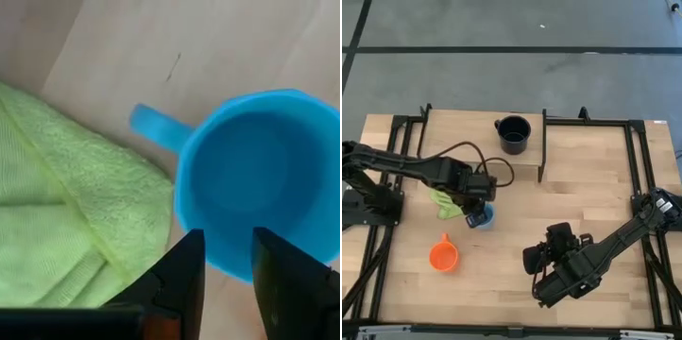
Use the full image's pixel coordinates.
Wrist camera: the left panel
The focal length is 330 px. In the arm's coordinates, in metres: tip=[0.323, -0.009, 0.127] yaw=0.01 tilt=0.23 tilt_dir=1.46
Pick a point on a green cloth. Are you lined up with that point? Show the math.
Green cloth: pixel (35, 214)
Spot straight below the gripper: (201, 195)
Error right in the picture ~ -0.111 m
Error up in the picture ~ -0.012 m
Picture right, in the arm's axes = (cos(yaw), sin(yaw)) = (cos(0.01), sin(0.01)) = (1.000, 0.010)
Picture up, in the arm's axes = (-sin(yaw), cos(yaw)) = (-0.010, 1.000)
Move = error right * picture right + error up * picture up = -0.111 * (1.000, 0.010) + (-0.012) * (-0.010, 1.000) = (-0.111, -0.013) m
Goal = tip + move = (0.323, -0.009) + (-0.111, -0.013) = (0.212, -0.022) m
Length of the move = sqrt((-0.111)**2 + (-0.013)**2) = 0.112 m
Lined up (within 0.02 m)? 0.112 >= 0.02, so no
